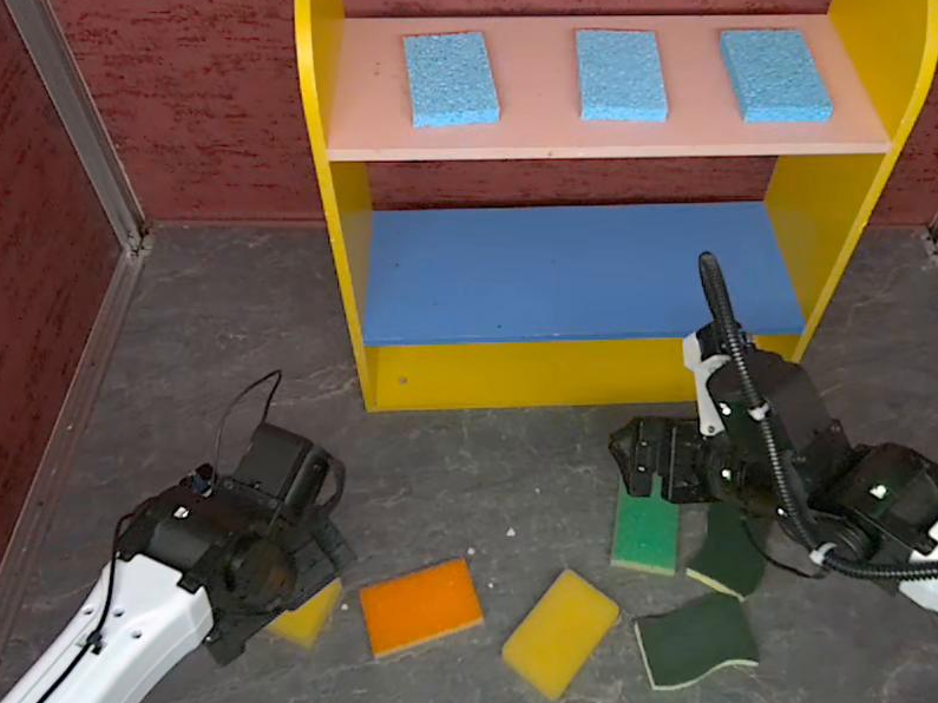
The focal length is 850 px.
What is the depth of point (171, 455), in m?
1.009
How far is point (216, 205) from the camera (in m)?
1.256
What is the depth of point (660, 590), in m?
0.907
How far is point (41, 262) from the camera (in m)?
1.048
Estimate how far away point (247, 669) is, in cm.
85.4
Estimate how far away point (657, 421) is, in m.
0.698
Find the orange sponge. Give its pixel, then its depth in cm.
(404, 612), 87.5 cm
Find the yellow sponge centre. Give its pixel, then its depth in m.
(553, 648), 0.855 m
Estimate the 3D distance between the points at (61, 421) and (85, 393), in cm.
4.5
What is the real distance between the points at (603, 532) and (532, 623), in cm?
13.4
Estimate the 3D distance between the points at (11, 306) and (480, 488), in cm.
58.4
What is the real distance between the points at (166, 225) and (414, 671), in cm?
74.8
